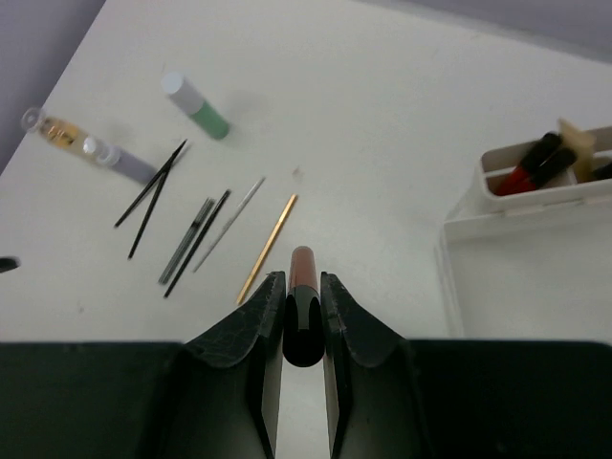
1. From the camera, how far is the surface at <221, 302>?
47.0 centimeters
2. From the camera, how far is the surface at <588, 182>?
28.2 centimeters
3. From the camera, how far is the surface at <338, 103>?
49.1 centimeters
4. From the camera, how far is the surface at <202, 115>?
46.3 centimeters
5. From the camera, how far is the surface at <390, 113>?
46.8 centimeters
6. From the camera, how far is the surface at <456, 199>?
42.3 centimeters
